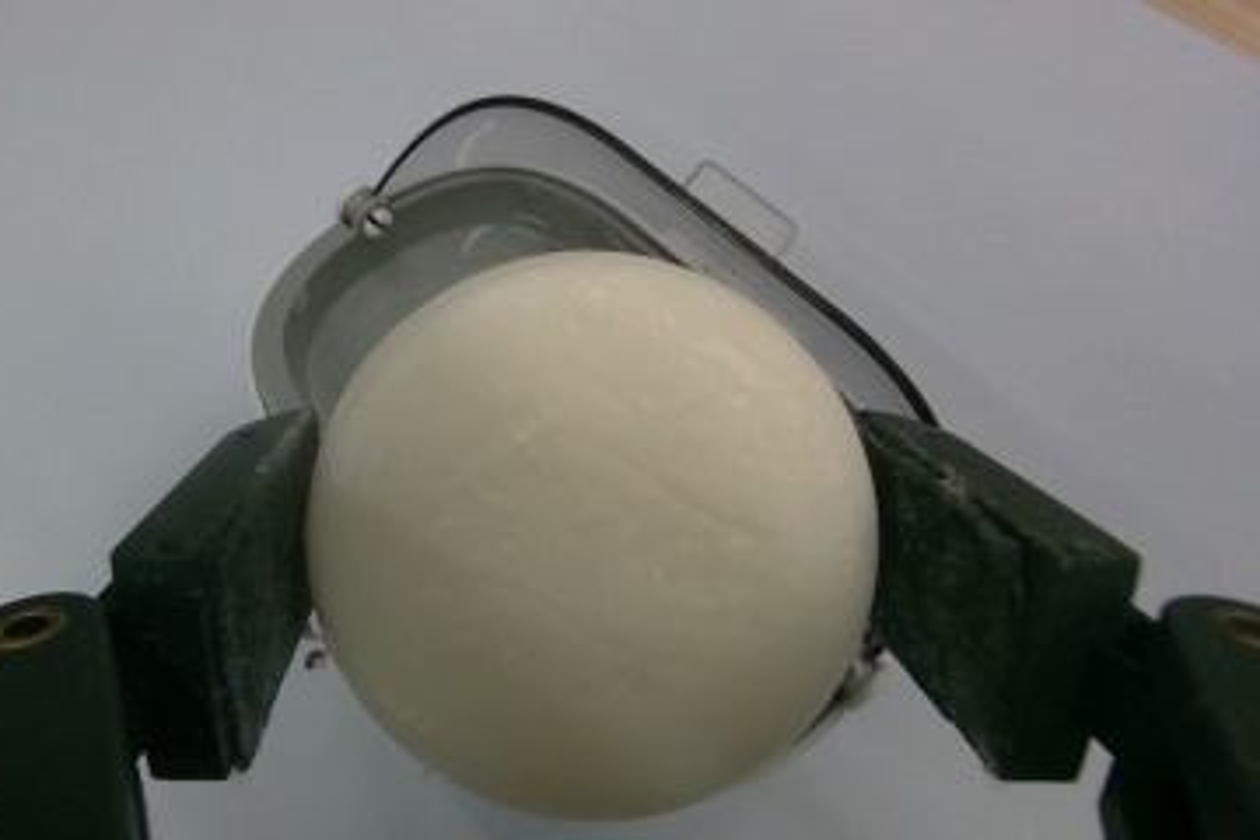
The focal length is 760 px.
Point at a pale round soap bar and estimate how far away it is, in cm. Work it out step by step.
Pixel: (589, 530)
Edge pixels: (309, 535), (873, 535)
Apparent span = 873 - 309 = 564 px
Actual span: about 6.0 cm
Distance = focal length * actual span / apparent span = 760 * 6.0 / 564 = 8.1 cm
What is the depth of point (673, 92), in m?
0.212
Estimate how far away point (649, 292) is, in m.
0.081
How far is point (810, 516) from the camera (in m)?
0.076
